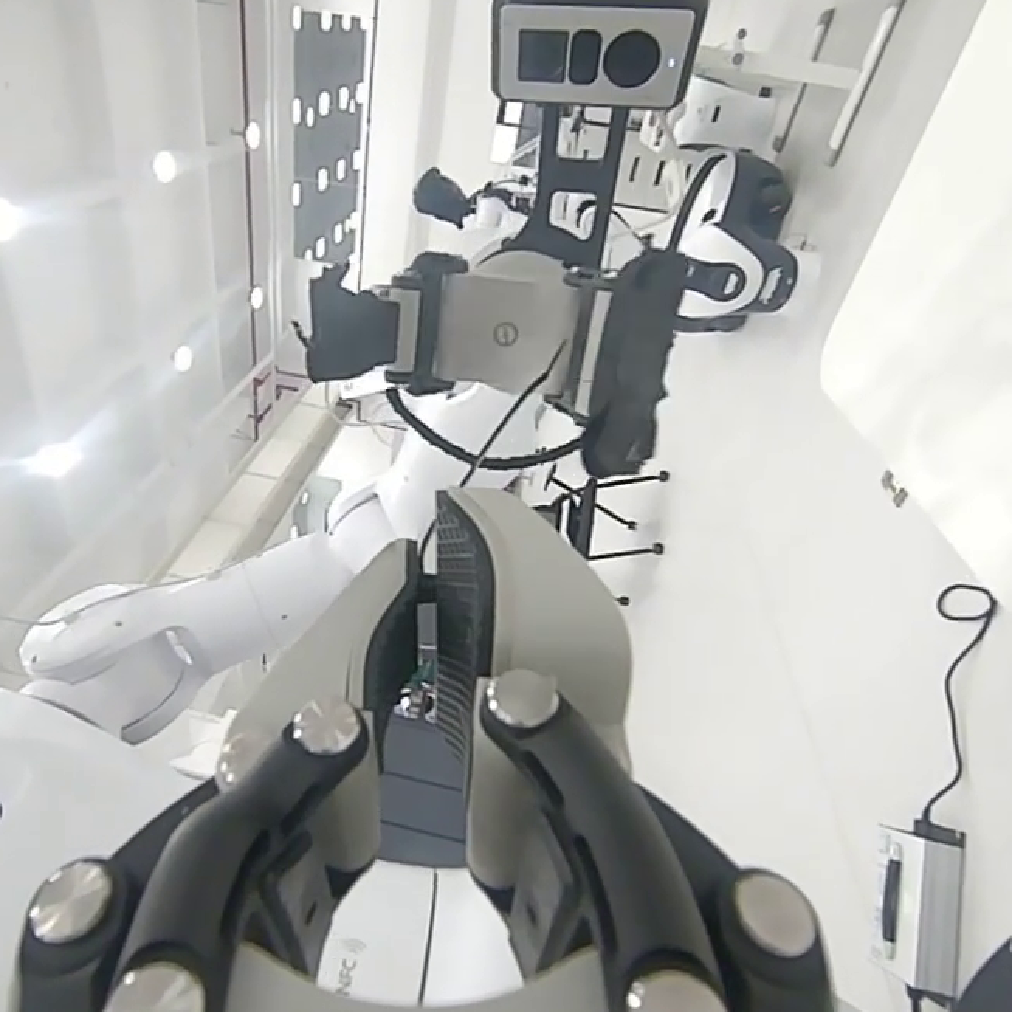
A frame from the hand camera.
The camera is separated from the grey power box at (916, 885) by 1.20 m.
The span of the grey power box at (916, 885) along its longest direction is 0.25 m.
